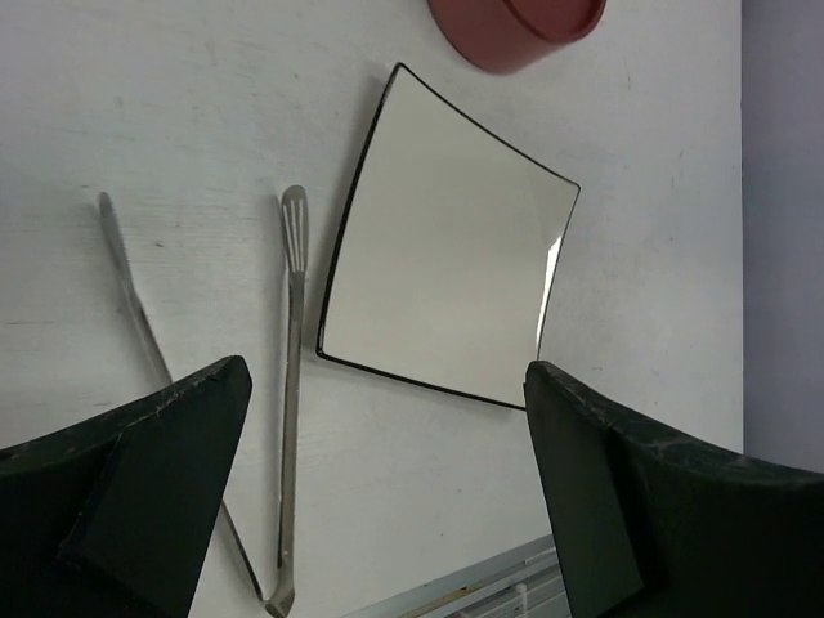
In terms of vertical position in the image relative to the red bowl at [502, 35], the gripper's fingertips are further down.
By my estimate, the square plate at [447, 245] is 39.9 centimeters from the camera.
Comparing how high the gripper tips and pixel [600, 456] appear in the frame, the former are higher.
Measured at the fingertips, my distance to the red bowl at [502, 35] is 34.1 centimeters.
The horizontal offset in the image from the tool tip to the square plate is 3.9 centimeters right.
